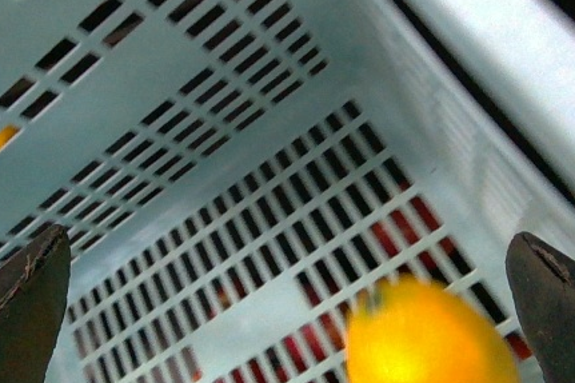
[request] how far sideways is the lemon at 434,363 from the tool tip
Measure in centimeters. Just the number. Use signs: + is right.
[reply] 7.4
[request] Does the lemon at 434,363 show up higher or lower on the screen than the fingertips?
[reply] lower
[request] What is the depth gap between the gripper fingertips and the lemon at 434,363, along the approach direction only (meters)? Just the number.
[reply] 0.071
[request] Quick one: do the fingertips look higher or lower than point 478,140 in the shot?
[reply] lower
